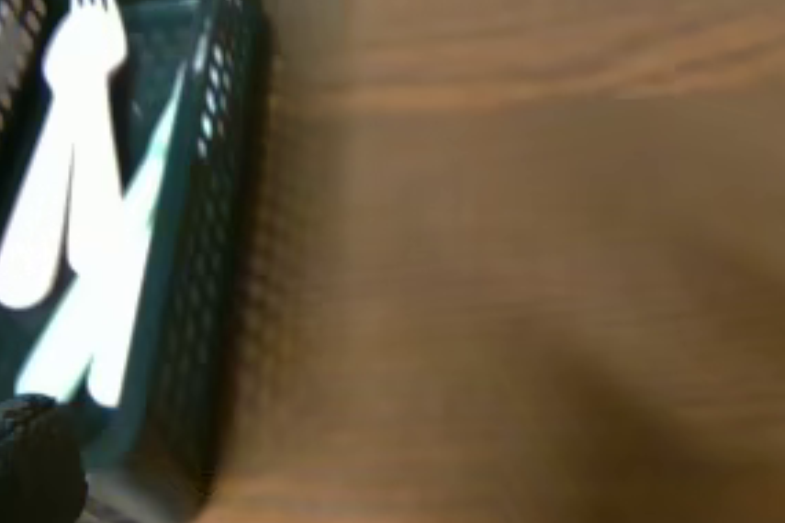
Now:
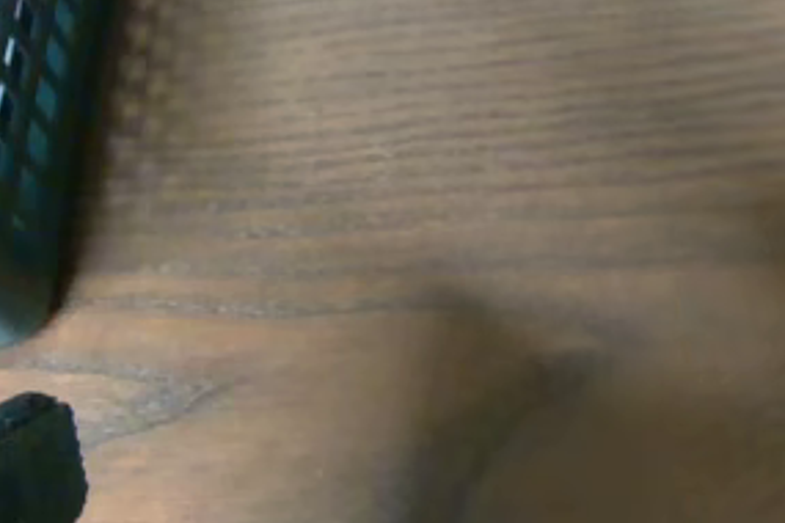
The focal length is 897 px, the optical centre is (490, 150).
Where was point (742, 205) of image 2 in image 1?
[697, 429]
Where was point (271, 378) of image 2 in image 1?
out of view
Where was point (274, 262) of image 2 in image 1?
[360, 471]
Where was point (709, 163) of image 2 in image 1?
[673, 397]
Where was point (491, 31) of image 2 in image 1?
[515, 293]
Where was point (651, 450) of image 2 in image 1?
out of view
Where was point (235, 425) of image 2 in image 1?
out of view
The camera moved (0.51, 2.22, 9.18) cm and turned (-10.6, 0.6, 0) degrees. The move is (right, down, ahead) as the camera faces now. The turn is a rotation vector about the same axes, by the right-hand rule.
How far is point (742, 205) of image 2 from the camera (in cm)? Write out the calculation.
Same point in image 1: (697, 429)
Lens distortion: small
Corrected for the turn = (697, 429) rotated by (10.6, -0.6, 0) degrees = (679, 255)
Shift in x = 679 − 742 = -63 px
Pixels from centre = 679 − 490 = 189 px
Depth = (focal length × move right − pixels from centre × move ahead) ÷ shift = (897 × 0.51 − 189 × 9.18) ÷ (-63) = (457.47 − 1735.02) ÷ (-63) = -1277.55 ÷ (-63) = 20.3 cm
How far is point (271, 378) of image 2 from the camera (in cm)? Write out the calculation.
Same point in image 1: out of view, so can't triangulate
Estimated depth ≈ 19.1 cm
